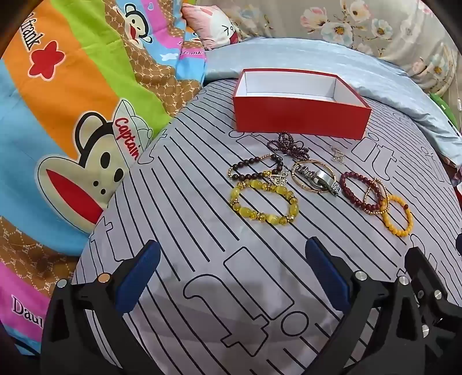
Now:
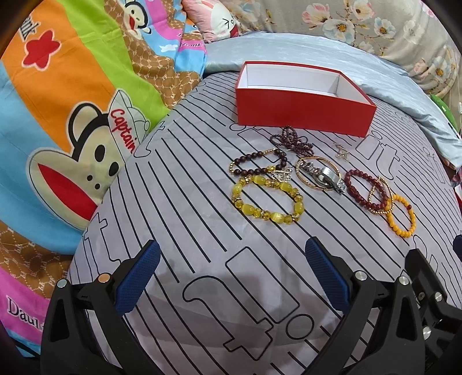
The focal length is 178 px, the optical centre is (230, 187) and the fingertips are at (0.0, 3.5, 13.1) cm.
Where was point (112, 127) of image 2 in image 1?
[116, 135]
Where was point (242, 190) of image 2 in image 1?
[239, 194]
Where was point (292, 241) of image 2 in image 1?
[287, 241]
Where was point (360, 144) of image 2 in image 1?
[356, 147]
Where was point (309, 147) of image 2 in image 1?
[305, 152]
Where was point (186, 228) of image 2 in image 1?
[187, 230]
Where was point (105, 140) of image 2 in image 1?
[110, 147]
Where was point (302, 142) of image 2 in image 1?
[298, 146]
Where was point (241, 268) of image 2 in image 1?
[239, 267]
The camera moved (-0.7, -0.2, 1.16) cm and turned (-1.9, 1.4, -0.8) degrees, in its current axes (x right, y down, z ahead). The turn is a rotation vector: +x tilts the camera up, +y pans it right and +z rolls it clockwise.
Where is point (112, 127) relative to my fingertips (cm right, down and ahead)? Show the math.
Match in image 1: (116, 135)
Lens distortion: too large to triangulate
Depth by eye: about 22.3 cm
Right of the camera: about -18.6 cm
Down from the camera: about -9.5 cm
Offset = (right, down, depth) - fingertips = (-18.6, -9.5, 22.3) - (0.0, 3.5, 13.1) = (-18.6, -13.0, 9.2) cm
Would the fingertips close on that exact spot? no
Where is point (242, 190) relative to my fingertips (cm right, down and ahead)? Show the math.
Match in image 1: (239, 194)
Lens distortion: small
Without the rotation = (239, 194) rotated by (1.9, -1.4, 0.8) degrees = (235, 188)
Shift in x = 235 - 242 = -7 px, too small to triangulate
Depth by eye: about 20.3 cm
Right of the camera = (x - centre x) * depth / focal length = (242 - 230) * 20.3 / 178 = 1.4 cm
Down from the camera = (y - centre y) * depth / focal length = (190 - 187) * 20.3 / 178 = 0.3 cm
Offset = (right, down, depth) - fingertips = (1.4, 0.3, 20.3) - (0.0, 3.5, 13.1) = (1.4, -3.2, 7.2) cm
Would the fingertips close on that exact spot? no
